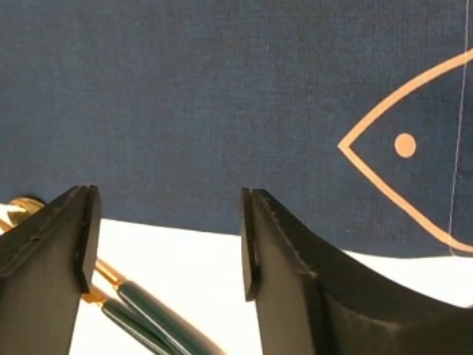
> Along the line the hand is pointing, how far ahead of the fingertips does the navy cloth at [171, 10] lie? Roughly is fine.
6 in
